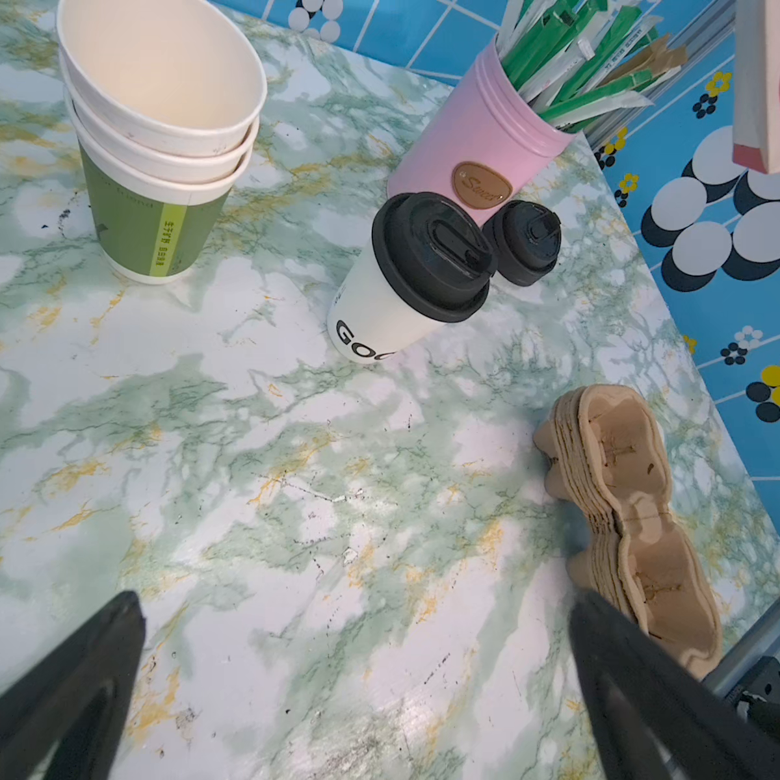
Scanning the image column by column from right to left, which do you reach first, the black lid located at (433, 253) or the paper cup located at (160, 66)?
the black lid
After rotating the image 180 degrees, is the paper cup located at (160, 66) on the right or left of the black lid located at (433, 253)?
right
